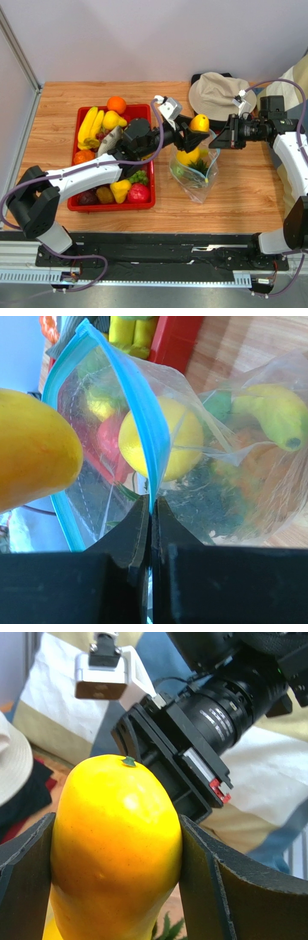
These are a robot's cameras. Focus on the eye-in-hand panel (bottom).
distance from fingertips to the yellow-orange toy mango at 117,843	1.6 inches
